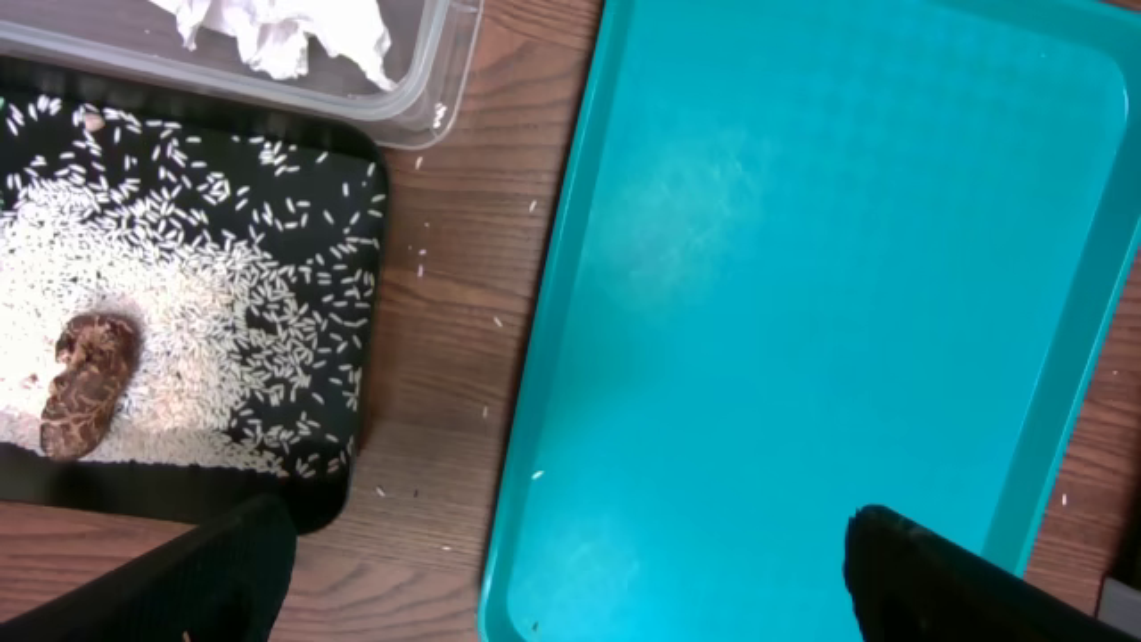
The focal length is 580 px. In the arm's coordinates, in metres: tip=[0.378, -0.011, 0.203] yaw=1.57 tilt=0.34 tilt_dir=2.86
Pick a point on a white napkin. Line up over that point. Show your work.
White napkin: at (279, 38)
Spot straight below the gripper: (532, 338)
Gap right in the image ~ -0.107 m
Gap up in the image ~ 0.133 m
Image right, in the arm's axes = (cos(yaw), sin(yaw)) = (cos(1.57), sin(1.57)) = (0.001, 1.000)
Image up, in the arm's axes = (-sin(yaw), cos(yaw)) = (-1.000, 0.001)
Move = gap right * image right + gap up * image up = -0.107 * (0.001, 1.000) + 0.133 * (-1.000, 0.001) = (-0.133, -0.107) m
Goal = tip + move = (0.378, -0.011) + (-0.133, -0.107) = (0.245, -0.118) m
Distance to move = sqrt((-0.133)**2 + (-0.107)**2) = 0.171 m
Lined up already (within 0.02 m)? 0.171 >= 0.02, so no
